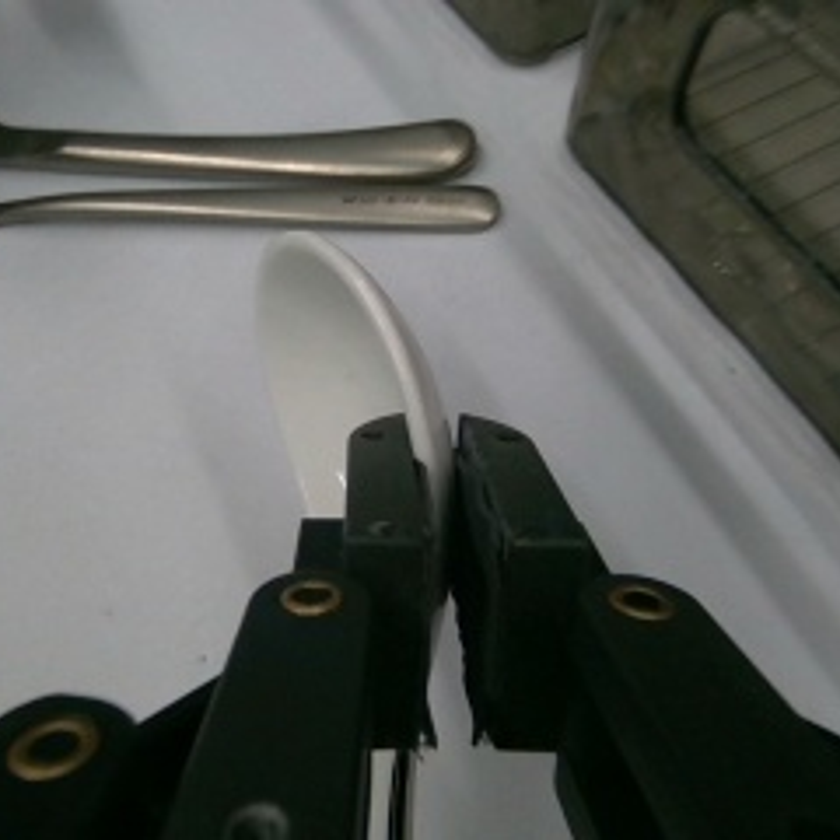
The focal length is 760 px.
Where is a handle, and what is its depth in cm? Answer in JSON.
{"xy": [421, 148], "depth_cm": 18.9}
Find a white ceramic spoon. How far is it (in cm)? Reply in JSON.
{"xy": [348, 376], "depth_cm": 13.4}
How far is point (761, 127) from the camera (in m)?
0.192
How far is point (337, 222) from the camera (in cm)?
18.5
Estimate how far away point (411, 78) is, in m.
0.208
